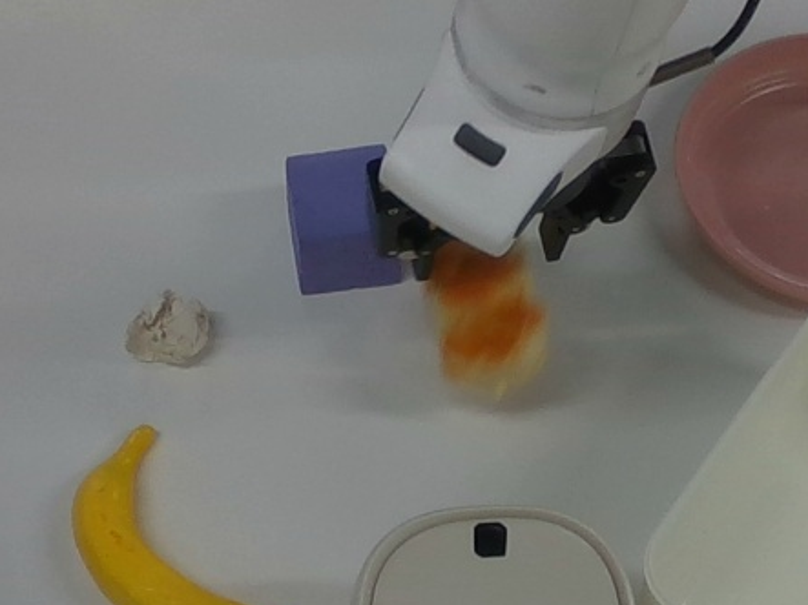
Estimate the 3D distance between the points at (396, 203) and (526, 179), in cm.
12.1
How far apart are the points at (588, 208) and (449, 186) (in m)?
0.19
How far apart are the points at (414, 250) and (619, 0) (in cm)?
26.7
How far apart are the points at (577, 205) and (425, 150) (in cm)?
19.0
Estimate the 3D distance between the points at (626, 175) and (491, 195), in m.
0.16
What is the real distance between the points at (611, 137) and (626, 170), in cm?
10.7
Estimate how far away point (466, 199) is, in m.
0.67
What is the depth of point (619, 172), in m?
0.80
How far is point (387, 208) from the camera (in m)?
0.78
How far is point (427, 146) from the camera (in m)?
0.67
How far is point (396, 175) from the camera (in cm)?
67.2
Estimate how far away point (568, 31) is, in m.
0.60
